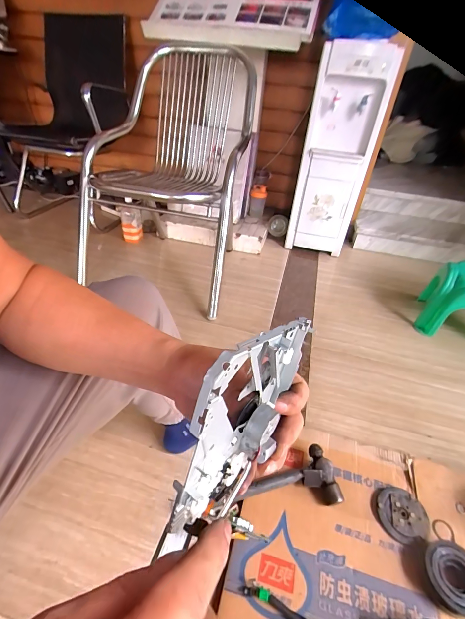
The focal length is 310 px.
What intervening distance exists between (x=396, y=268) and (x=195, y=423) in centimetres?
176.9

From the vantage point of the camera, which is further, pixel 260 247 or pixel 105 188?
pixel 260 247

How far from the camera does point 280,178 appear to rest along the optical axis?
5.906ft

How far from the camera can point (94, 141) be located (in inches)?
42.83

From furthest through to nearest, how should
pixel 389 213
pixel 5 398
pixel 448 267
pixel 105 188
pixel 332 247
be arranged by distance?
pixel 389 213 → pixel 332 247 → pixel 448 267 → pixel 105 188 → pixel 5 398

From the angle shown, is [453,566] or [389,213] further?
[389,213]

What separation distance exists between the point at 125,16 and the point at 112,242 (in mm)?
929

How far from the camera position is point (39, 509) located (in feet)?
2.087

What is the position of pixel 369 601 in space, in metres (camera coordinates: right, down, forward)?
(0.241, 0.513, 0.537)

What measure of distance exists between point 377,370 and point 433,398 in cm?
17.2

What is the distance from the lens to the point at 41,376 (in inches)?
14.36

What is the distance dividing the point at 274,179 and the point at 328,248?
20.58 inches

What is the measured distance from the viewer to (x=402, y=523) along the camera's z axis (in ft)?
2.064

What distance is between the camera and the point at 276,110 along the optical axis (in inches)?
67.95

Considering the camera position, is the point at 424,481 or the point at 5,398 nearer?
the point at 5,398

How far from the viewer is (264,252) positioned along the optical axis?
1605mm

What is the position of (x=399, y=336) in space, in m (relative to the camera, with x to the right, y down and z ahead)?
(0.632, 0.102, 1.157)

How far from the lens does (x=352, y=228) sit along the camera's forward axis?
1840mm

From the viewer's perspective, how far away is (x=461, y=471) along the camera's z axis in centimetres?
73.8

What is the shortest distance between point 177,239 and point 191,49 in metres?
0.777

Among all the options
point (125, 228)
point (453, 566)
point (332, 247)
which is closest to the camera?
point (453, 566)

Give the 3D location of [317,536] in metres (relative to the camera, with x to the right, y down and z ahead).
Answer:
(0.168, 0.452, 0.607)

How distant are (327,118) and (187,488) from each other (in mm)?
1673
